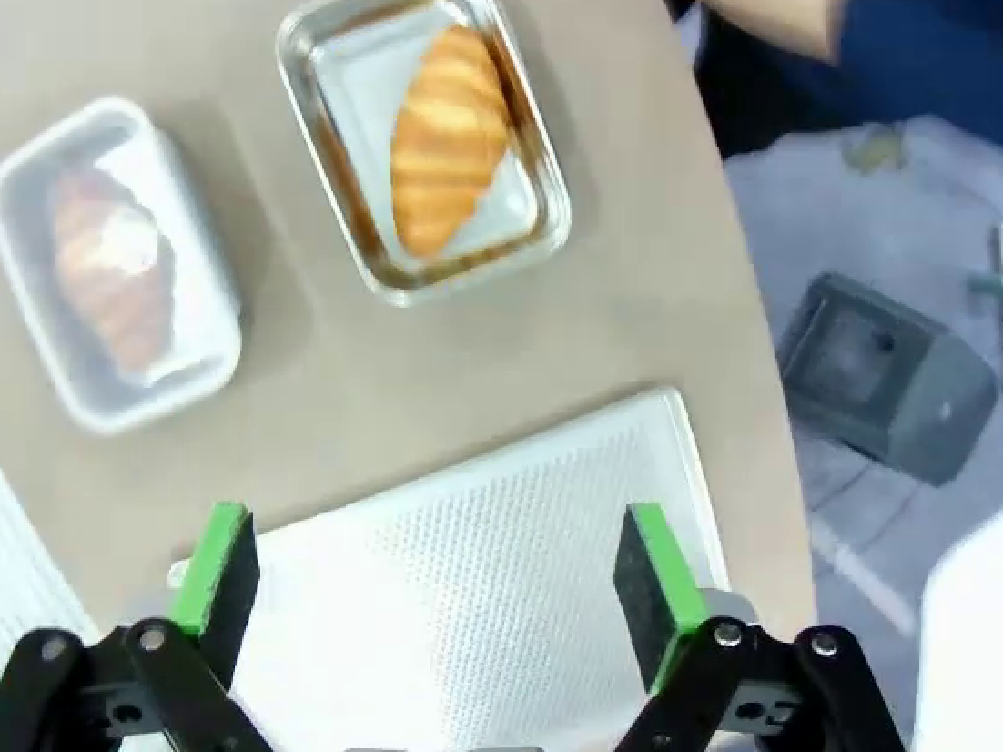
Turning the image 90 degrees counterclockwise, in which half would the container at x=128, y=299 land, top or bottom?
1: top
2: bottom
2
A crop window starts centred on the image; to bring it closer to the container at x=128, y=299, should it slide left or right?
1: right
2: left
2
